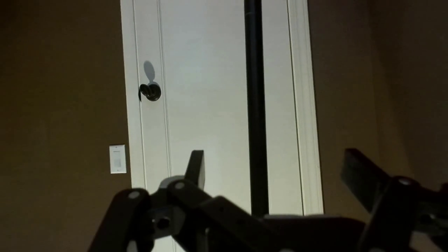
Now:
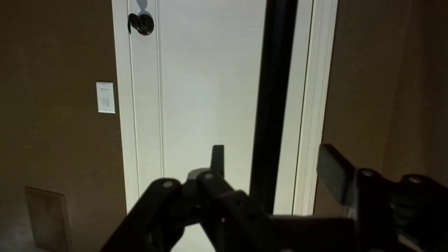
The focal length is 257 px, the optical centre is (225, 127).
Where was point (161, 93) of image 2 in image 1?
[169, 149]
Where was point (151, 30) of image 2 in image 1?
[158, 97]
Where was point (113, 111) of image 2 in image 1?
[125, 171]
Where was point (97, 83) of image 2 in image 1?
[110, 147]
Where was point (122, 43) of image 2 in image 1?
[133, 110]
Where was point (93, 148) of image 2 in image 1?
[104, 210]
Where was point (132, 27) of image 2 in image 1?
[142, 95]
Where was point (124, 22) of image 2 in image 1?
[135, 92]
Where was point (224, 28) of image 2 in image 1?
[221, 88]
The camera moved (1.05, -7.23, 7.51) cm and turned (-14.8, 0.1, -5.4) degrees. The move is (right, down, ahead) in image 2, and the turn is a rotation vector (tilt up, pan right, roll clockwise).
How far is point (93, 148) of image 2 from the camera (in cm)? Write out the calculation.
Match in image 1: (104, 210)
Lens distortion: small
Without the rotation = (104, 210) rotated by (14.8, -0.1, 5.4) degrees = (105, 130)
Parallax in y = 130 − 148 = -18 px
Pixels from centre = 130 − 127 = 3 px
Depth = (focal length × move down − pixels from centre × move ahead) ÷ parallax = (257 × (-7.23) − 3 × 7.51) ÷ (-18) = (-1858.11 − 22.53) ÷ (-18) = -1880.64 ÷ (-18) = 104.5 cm
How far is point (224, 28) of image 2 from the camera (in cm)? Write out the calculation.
Match in image 1: (221, 88)
Lens distortion: small
Without the rotation = (221, 88) rotated by (14.8, -0.1, 5.4) degrees = (228, 15)
Parallax in y = 15 − 28 = -13 px
Pixels from centre = 15 − 127 = -112 px
Depth = (focal length × move down − pixels from centre × move ahead) ÷ parallax = (257 × (-7.23) − (-112) × 7.51) ÷ (-13) = (-1858.11 − (-841.12)) ÷ (-13) = -1016.99 ÷ (-13) = 78.2 cm
